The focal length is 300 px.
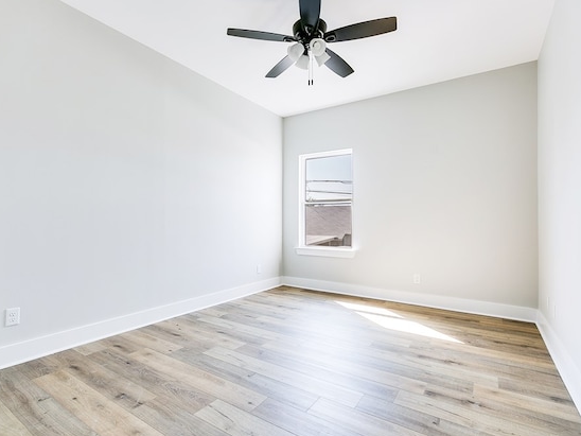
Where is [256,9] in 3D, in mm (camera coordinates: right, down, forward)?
(-282, -1669, 2398)

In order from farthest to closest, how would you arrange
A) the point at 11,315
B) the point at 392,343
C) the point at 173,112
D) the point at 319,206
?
the point at 319,206, the point at 173,112, the point at 392,343, the point at 11,315

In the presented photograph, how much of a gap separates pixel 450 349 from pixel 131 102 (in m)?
3.52

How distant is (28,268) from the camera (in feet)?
6.85

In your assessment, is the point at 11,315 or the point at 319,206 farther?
the point at 319,206

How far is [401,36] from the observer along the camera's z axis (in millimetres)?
2778

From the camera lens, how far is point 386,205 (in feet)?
13.2

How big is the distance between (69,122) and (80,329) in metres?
1.68

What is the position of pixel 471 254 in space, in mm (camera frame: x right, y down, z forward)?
(2032, 408, 3530)

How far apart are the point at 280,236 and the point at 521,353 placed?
3218mm

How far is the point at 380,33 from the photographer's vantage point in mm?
2252

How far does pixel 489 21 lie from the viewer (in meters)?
2.62

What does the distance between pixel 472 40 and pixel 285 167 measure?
282 centimetres

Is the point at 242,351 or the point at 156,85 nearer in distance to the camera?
the point at 242,351

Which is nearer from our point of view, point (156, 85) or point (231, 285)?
point (156, 85)

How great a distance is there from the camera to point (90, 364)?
2065 millimetres

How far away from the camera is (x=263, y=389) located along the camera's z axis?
181 centimetres

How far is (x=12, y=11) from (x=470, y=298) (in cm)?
488

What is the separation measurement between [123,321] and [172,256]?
30.1 inches

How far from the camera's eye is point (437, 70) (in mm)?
3414

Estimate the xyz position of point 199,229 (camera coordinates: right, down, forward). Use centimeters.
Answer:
(-107, 14, 348)

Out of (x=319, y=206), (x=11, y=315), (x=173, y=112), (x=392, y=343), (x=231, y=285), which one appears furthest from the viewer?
(x=319, y=206)

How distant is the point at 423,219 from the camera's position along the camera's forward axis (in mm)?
3797
